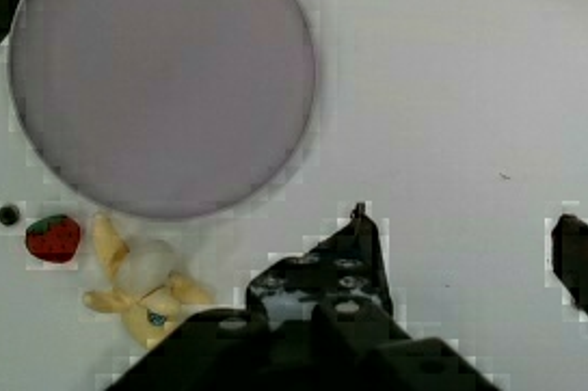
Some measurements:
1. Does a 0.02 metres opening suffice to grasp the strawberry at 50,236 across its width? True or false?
false
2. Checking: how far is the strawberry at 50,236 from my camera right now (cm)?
48.4 centimetres
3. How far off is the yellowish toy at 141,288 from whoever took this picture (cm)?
48.1 centimetres
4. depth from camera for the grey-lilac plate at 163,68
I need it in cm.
48.1 centimetres
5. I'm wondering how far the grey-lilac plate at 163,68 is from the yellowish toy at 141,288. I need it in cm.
15.9 centimetres
